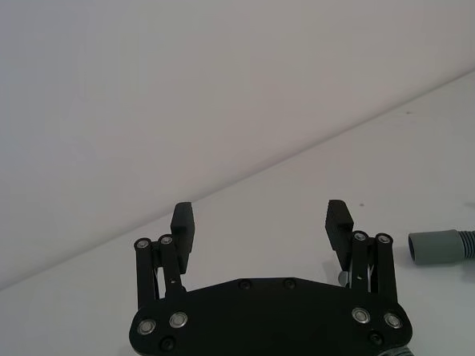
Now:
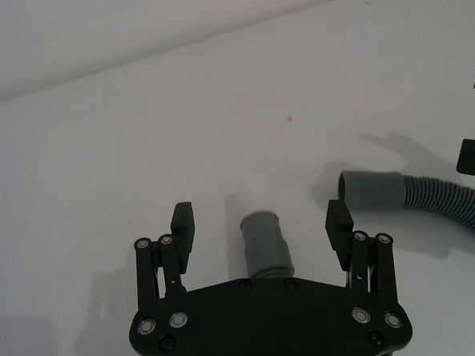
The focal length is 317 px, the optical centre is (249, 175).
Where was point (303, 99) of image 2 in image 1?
[369, 183]
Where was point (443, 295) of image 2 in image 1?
out of view
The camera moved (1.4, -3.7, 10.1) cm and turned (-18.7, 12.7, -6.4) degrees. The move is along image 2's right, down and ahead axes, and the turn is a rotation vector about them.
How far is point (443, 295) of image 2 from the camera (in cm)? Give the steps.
Same point in image 1: out of view, so can't triangulate
Depth by eye ≈ 21.7 cm
